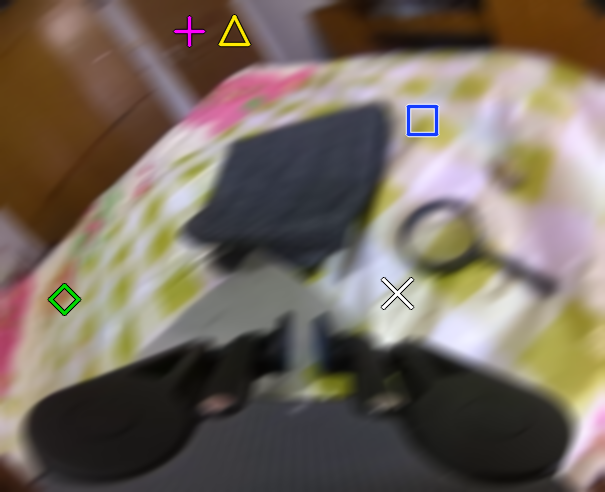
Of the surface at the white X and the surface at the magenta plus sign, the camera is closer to the surface at the white X.
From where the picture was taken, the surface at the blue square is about 0.283 m away.
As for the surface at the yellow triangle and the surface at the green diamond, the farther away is the surface at the yellow triangle.
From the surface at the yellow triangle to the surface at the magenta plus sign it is 0.478 m.
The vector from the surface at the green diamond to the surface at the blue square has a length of 0.864 m.
